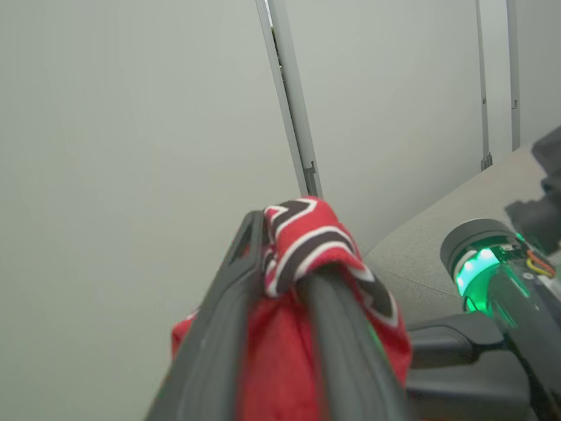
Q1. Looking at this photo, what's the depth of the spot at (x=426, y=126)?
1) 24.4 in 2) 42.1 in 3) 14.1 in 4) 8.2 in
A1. 2

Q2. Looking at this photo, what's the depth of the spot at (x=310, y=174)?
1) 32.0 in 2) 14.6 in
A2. 1

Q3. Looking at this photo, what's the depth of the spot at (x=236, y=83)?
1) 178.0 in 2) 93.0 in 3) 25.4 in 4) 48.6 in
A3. 3

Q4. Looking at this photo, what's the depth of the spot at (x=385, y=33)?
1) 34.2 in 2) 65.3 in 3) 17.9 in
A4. 1

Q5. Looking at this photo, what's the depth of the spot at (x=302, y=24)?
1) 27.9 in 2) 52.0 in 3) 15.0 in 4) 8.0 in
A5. 1

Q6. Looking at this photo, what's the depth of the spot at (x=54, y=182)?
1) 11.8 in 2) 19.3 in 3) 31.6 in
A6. 2

